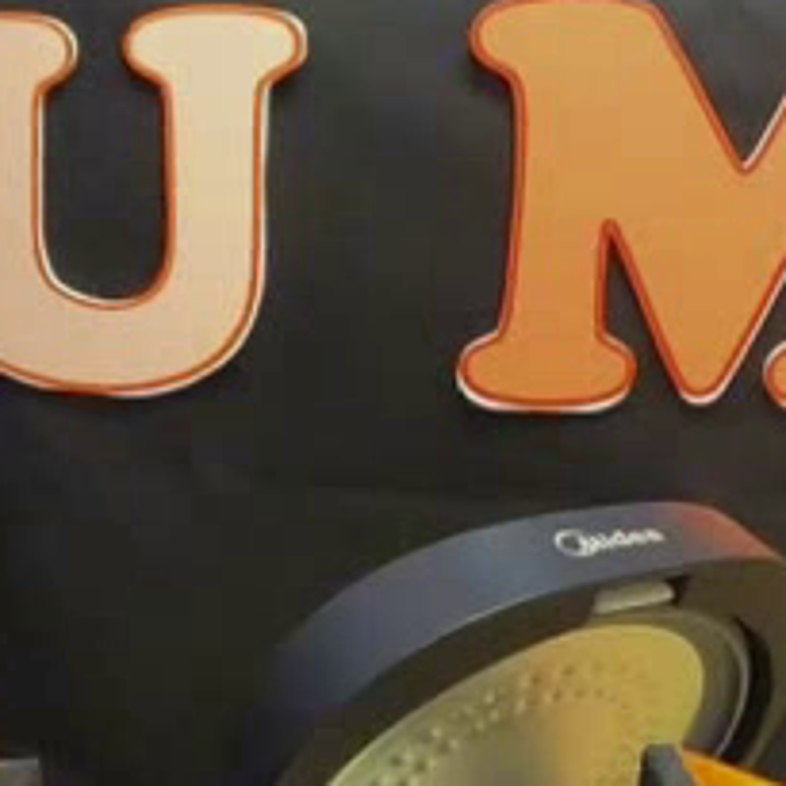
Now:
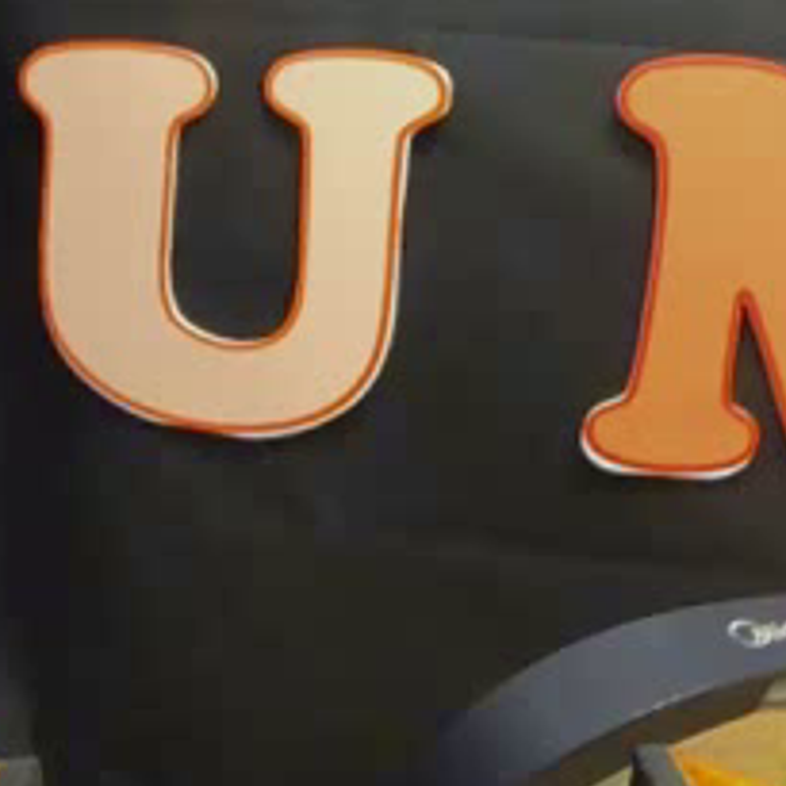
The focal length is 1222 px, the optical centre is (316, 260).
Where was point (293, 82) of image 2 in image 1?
[151, 41]
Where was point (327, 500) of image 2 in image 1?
[209, 454]
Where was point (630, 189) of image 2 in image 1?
[490, 128]
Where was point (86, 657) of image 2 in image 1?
out of view
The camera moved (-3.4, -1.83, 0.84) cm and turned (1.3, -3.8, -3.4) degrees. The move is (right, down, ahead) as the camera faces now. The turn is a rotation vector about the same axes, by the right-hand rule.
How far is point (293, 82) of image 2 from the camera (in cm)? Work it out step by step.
Same point in image 1: (151, 41)
Lens distortion: too large to triangulate
Estimated depth ≈ 81.5 cm
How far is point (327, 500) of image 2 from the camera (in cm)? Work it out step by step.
Same point in image 1: (209, 454)
Lens distortion: too large to triangulate
Estimated depth ≈ 83.3 cm
